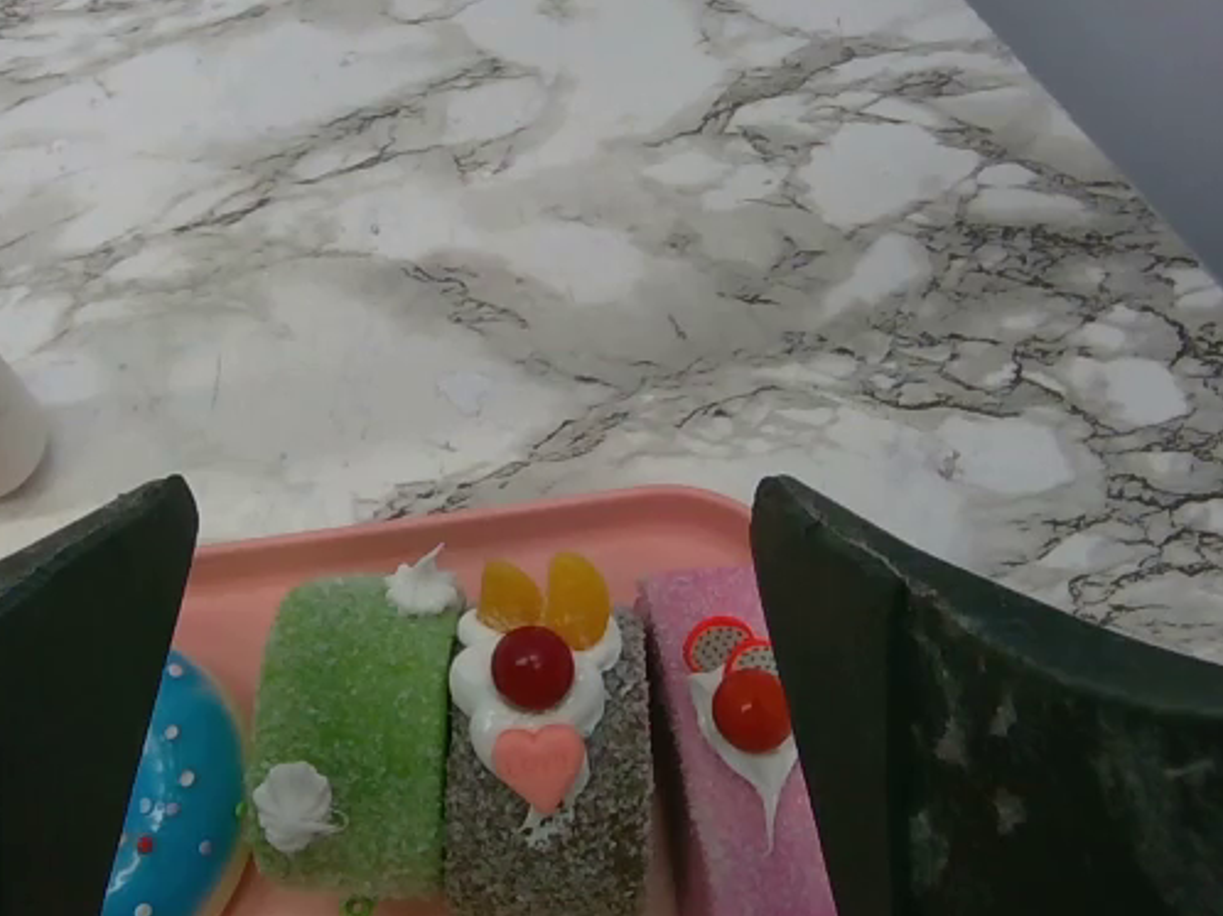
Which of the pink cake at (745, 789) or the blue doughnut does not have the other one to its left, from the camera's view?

The blue doughnut

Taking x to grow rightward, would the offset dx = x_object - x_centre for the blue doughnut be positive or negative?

Negative

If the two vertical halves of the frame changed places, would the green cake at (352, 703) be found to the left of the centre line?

No

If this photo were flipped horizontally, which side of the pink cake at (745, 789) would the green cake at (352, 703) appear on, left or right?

Right

